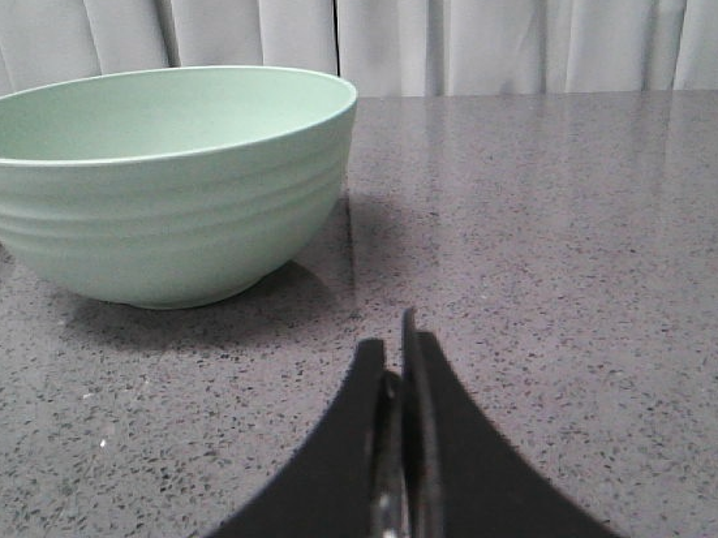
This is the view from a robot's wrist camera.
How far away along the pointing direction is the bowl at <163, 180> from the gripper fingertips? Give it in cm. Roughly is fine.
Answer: About 13 centimetres along the axis.
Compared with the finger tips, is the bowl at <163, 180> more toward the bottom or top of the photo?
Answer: The bowl at <163, 180> is nearer the top of the photo than the finger tips.
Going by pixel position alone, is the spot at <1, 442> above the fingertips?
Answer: No.
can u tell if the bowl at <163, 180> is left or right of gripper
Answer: For the bowl at <163, 180>, it's left.
